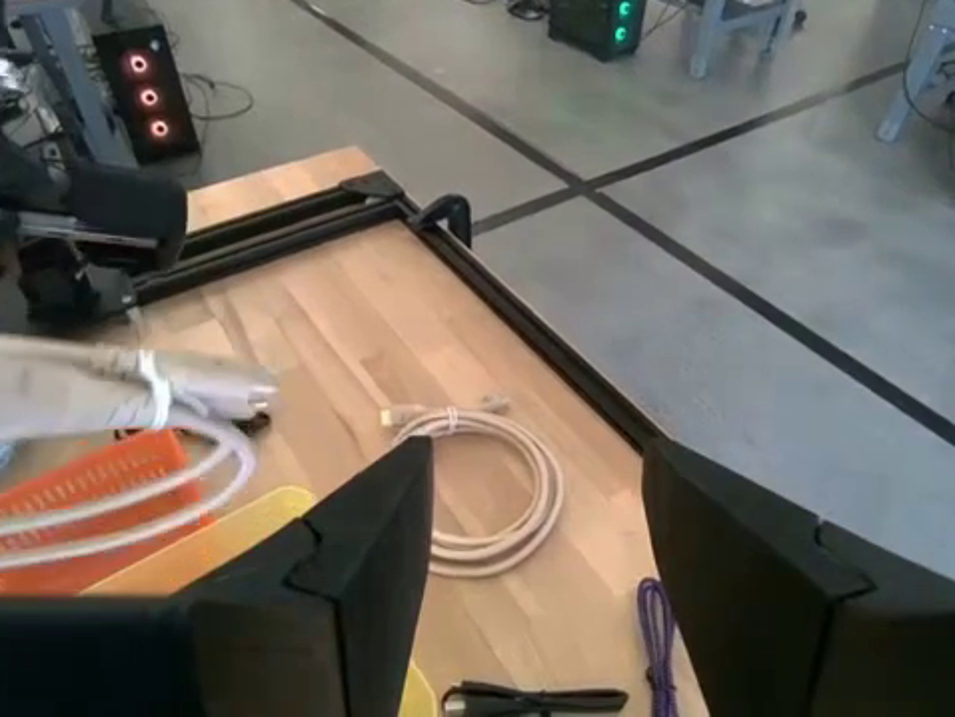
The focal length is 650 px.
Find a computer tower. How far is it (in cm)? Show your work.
Position in the image: (582, 30)
Endpoints: (550, 29), (640, 29)
Size in pixels = 640 - 550 = 90 px
True size ~ 48.7 cm
Depth = focal length * true size / size in pixels = 650 * 48.7 / 90 = 351.7 cm
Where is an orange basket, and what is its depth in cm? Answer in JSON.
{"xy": [130, 464], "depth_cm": 48.2}
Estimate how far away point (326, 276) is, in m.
0.70
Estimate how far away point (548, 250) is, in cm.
216.0
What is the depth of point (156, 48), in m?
2.28
